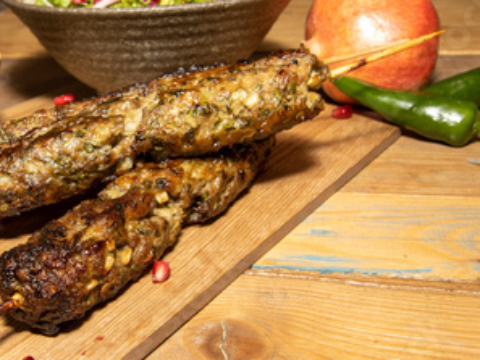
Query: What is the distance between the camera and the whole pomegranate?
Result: about 23.0 inches
